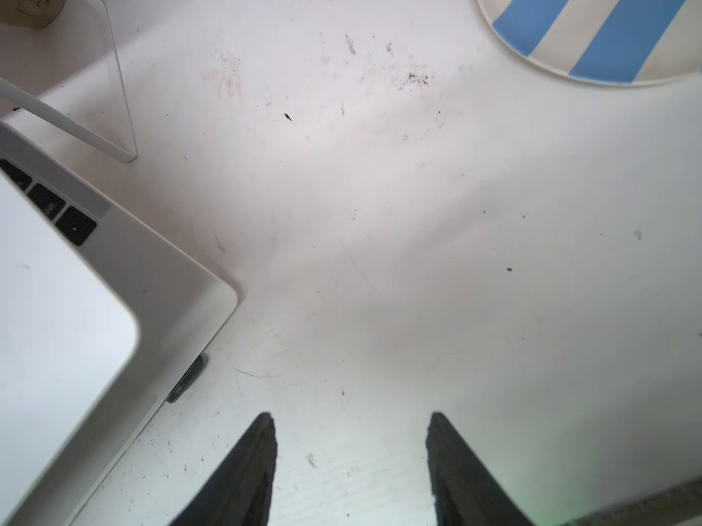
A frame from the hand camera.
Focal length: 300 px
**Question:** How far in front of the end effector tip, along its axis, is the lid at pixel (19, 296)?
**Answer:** That'd be 2.9 centimeters.

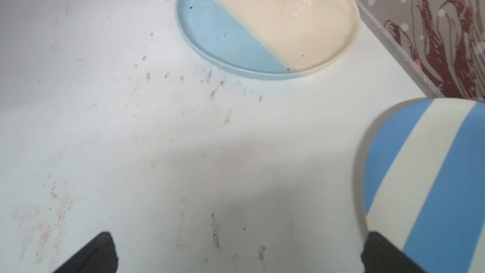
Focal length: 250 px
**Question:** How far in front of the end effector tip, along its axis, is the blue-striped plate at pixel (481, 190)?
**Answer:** That'd be 7.9 centimeters.

